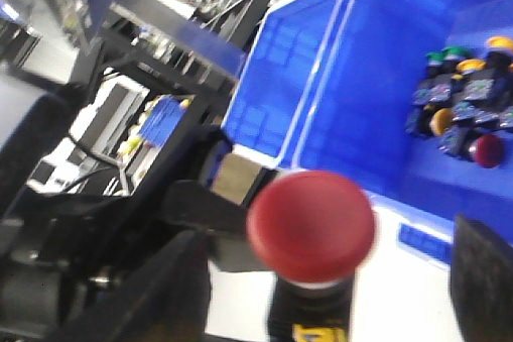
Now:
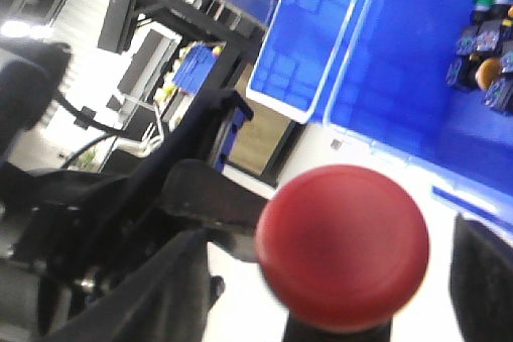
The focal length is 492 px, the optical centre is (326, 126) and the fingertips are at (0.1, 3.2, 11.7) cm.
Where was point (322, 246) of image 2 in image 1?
[299, 226]
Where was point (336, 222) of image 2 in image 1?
[308, 208]
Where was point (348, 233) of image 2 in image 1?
[319, 217]
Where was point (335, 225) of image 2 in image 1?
[306, 210]
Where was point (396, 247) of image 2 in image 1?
[351, 224]
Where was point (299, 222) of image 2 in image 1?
[282, 210]
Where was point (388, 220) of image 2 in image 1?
[348, 208]
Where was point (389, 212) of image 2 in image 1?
[349, 202]
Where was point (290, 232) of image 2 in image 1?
[276, 217]
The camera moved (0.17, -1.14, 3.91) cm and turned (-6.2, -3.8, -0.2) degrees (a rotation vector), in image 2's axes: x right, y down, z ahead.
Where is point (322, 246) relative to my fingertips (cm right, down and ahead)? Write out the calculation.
In image 1: (299, 226)
Lens distortion: small
Corrected for the turn = (299, 226) rotated by (6.2, 3.8, 0.2) degrees = (332, 171)
Disparity in y = 171 − 246 = -75 px
Pixels from centre = 171 − 126 = 45 px
Depth = (focal length × move down − pixels from centre × move ahead) ÷ disparity = (492 × (-1.14) − 45 × 3.91) ÷ (-75) = (-560.88 − 175.95) ÷ (-75) = -736.83 ÷ (-75) = 9.8 cm
Right of the camera = (x − centre x) × depth ÷ focal length = (322 − 326) × 9.8 ÷ 492 = -0.1 cm
Down from the camera = (y − centre y) × depth ÷ focal length = (246 − 126) × 9.8 ÷ 492 = 2.4 cm
From the fingertips = (right, down, depth) − fingertips = (-0.1, 2.4, 9.8) − (0.1, 3.2, 11.7) = (-0.2, -0.8, -1.9) cm
Would the fingertips close on that exact spot? maybe
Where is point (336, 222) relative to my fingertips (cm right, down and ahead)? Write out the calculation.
In image 1: (308, 208)
Lens distortion: small
Corrected for the turn = (308, 208) rotated by (6.2, 3.8, 0.2) degrees = (341, 154)
Disparity in y = 154 − 222 = -68 px
Pixels from centre = 154 − 126 = 28 px
Depth = (focal length × move down − pixels from centre × move ahead) ÷ disparity = (492 × (-1.14) − 28 × 3.91) ÷ (-68) = (-560.88 − 109.48) ÷ (-68) = -670.36 ÷ (-68) = 9.9 cm
Right of the camera = (x − centre x) × depth ÷ focal length = (336 − 326) × 9.9 ÷ 492 = 0.2 cm
Down from the camera = (y − centre y) × depth ÷ focal length = (222 − 126) × 9.9 ÷ 492 = 1.9 cm
From the fingertips = (right, down, depth) − fingertips = (0.2, 1.9, 9.9) − (0.1, 3.2, 11.7) = (0.1, -1.3, -1.8) cm
Would the fingertips close on that exact spot? no
